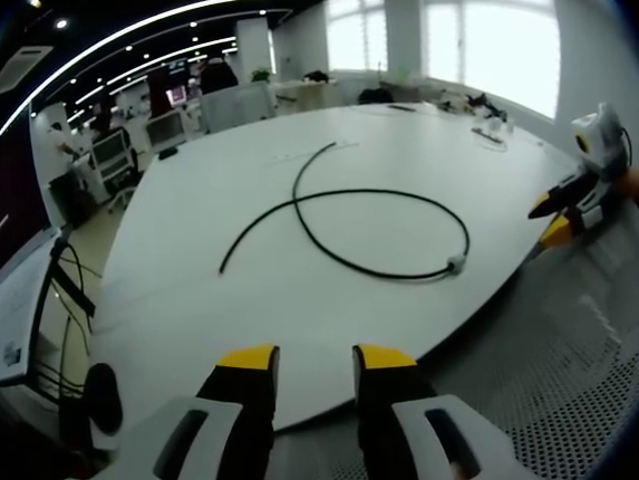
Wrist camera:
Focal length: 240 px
[INFO] camera proximity the surface at (x=475, y=248) vs the surface at (x=193, y=343): the surface at (x=193, y=343)
[INFO] nearer item, the surface at (x=273, y=348) vs the surface at (x=396, y=300): the surface at (x=273, y=348)
[INFO] distance from camera to the surface at (x=254, y=330): 10.4 in
[INFO] the surface at (x=405, y=70) or the gland @ (x=456, y=265) farther away: the surface at (x=405, y=70)
[INFO] distance camera to the surface at (x=243, y=72): 161.5 in
